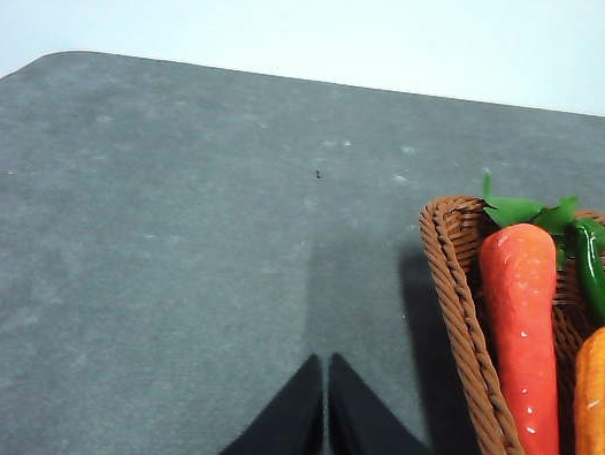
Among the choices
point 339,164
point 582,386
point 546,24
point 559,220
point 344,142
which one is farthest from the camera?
point 546,24

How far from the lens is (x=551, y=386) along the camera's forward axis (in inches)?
9.10

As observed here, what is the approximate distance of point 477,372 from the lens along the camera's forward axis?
0.199 metres

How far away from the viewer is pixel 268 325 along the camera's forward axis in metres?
0.306

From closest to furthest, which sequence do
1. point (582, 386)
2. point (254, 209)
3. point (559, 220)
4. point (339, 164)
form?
point (582, 386) < point (559, 220) < point (254, 209) < point (339, 164)

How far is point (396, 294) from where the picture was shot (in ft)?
1.121

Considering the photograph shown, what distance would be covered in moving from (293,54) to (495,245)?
1.632 ft

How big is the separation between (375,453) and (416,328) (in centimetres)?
24.4

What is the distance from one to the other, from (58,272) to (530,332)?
272 mm

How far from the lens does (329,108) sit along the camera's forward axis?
2.104 feet

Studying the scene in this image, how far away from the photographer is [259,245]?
0.375 metres

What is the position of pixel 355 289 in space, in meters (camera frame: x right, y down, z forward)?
(0.035, 0.041, 0.343)

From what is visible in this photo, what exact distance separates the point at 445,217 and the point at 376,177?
0.185 meters

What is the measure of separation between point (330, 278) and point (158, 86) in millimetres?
395

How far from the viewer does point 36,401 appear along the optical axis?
24.8 cm

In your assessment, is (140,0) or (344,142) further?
(140,0)

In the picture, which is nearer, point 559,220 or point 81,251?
point 559,220

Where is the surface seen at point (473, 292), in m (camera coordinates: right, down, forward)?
(0.102, 0.038, 0.306)

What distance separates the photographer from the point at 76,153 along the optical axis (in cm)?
46.2

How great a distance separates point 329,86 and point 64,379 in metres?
0.549

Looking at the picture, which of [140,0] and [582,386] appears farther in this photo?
[140,0]

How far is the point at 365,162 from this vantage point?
0.515 m

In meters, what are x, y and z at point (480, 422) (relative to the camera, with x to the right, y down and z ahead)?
(0.063, 0.069, 0.182)
